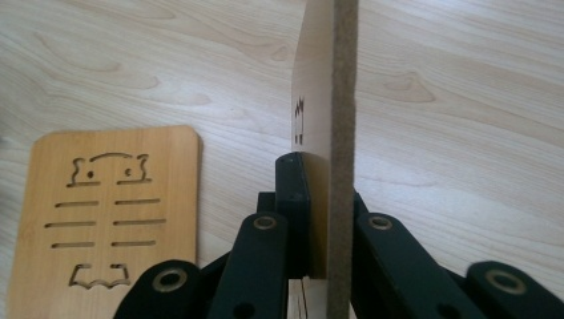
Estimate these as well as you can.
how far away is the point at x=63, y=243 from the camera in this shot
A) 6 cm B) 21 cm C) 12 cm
B) 21 cm
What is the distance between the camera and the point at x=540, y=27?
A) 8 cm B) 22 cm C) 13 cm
B) 22 cm
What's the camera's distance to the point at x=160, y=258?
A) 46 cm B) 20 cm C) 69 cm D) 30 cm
B) 20 cm
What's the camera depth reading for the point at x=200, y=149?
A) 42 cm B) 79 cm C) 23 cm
C) 23 cm
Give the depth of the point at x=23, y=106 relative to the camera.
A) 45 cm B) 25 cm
B) 25 cm
